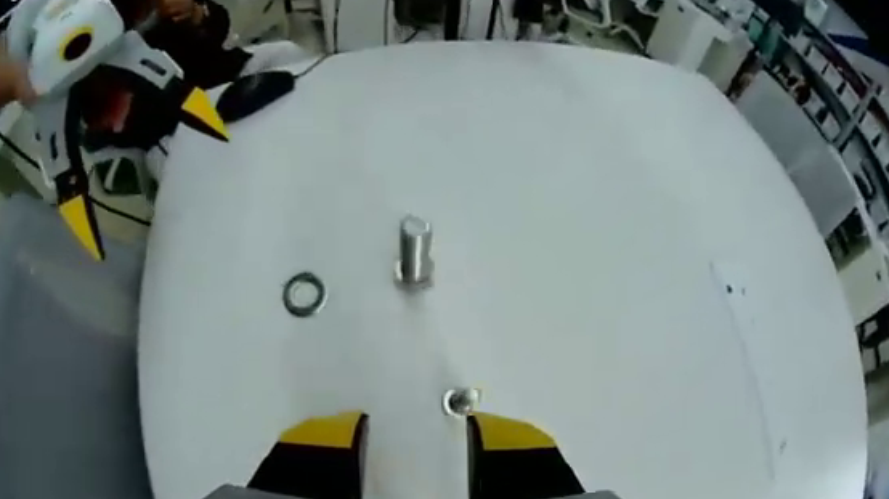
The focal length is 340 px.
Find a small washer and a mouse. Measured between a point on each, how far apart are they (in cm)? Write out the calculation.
Small washer: pixel (305, 281), depth ≈ 25.2 cm
Mouse: pixel (252, 92), depth ≈ 33.7 cm
Gap in the image plane ≈ 24.2 cm
Depth gap = 33.7 − 25.2 = 8.5 cm
Distance = √(gap in the image plane² + depth gap²) = √(24.2² + 8.5²) = 25.6 cm
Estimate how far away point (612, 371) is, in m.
0.214
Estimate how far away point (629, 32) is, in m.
1.817
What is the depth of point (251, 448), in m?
0.194
